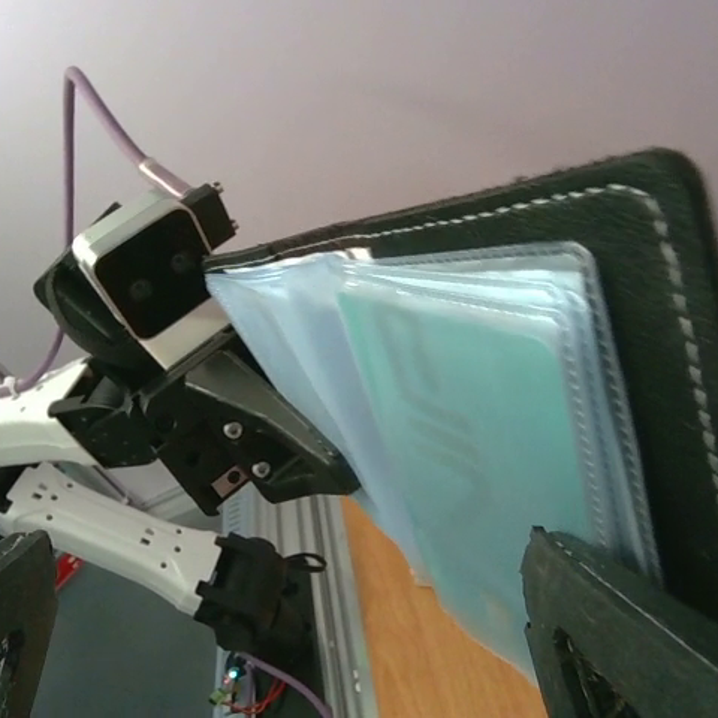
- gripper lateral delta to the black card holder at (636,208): Right 1.4 inches
